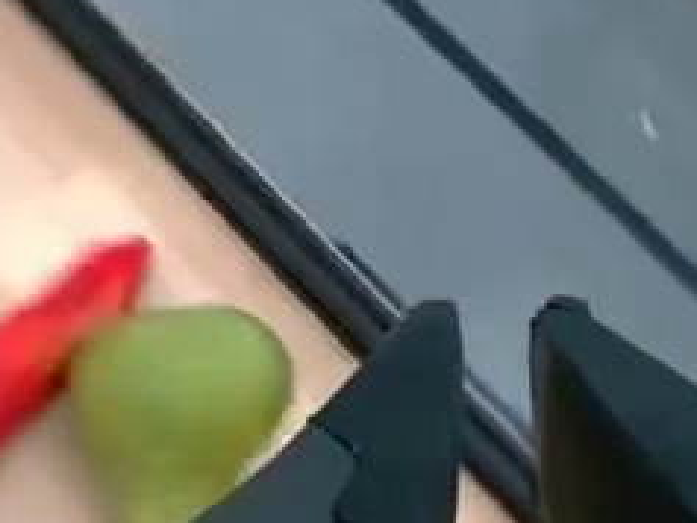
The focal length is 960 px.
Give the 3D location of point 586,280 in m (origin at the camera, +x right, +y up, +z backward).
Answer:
(0.479, -0.036, -1.897)

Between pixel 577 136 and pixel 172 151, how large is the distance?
1762 millimetres

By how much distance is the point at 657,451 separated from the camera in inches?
2.74

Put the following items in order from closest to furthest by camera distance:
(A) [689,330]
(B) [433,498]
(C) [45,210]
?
1. (B) [433,498]
2. (C) [45,210]
3. (A) [689,330]

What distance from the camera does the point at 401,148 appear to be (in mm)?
1877

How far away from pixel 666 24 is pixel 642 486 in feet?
8.76

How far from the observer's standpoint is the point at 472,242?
5.984 ft

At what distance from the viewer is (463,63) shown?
209.1 centimetres

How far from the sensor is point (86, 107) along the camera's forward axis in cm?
47.1

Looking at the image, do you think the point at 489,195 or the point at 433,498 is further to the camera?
the point at 489,195

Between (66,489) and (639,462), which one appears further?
(66,489)

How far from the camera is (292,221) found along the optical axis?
0.47 metres

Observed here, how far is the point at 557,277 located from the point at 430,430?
72.43 inches

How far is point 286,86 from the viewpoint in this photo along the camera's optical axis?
1834mm

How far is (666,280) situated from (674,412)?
6.626 feet

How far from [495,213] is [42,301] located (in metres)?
1.57

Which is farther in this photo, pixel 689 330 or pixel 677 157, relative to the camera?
pixel 677 157

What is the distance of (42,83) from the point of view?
0.47 m

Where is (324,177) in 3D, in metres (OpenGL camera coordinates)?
(-0.041, 0.157, -1.757)

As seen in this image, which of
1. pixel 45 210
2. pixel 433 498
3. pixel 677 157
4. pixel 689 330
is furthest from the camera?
pixel 677 157

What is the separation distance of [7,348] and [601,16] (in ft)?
7.51

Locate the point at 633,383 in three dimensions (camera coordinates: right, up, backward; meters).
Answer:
(0.024, -0.010, -0.081)

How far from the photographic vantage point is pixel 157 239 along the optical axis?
0.45 m
